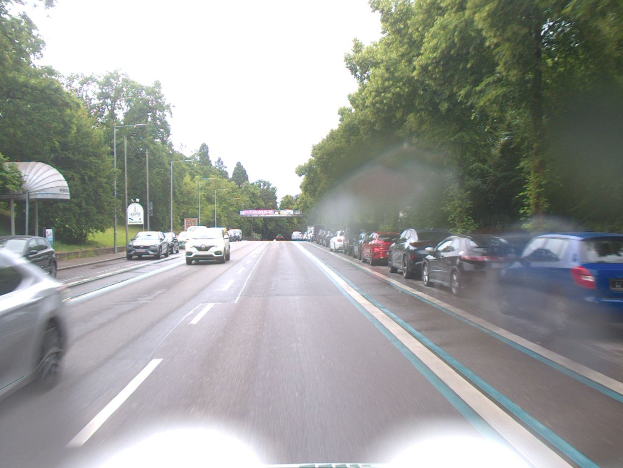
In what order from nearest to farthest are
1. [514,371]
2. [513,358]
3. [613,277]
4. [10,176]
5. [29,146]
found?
[514,371] → [513,358] → [613,277] → [10,176] → [29,146]

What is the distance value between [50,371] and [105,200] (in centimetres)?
3444

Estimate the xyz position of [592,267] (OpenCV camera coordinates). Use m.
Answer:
(4.04, 0.46, 9.00)

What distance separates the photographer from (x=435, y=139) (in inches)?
1069

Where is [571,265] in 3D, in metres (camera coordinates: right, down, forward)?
(3.87, 0.44, 9.36)

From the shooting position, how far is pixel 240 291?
52.4 feet

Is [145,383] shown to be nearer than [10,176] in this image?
Yes

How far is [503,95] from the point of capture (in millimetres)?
18360

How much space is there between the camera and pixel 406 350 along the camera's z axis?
8067 mm

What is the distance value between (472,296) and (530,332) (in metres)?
4.98

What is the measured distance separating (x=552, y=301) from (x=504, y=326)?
2.72 feet

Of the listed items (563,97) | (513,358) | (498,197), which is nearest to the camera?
(513,358)

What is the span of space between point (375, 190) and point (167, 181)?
3513cm

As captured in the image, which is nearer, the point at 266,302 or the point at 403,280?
the point at 266,302

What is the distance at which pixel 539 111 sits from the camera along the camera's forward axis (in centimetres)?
1814

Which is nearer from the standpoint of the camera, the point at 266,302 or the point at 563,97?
the point at 266,302

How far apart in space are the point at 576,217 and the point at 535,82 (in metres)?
11.8

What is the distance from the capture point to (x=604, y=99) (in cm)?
2049

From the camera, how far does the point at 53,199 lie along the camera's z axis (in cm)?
3082

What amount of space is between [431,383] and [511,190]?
3249 centimetres

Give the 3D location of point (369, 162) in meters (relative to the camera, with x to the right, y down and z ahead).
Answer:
(3.95, -4.57, 42.45)

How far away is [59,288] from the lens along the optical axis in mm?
6533

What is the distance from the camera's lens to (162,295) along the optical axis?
15312mm
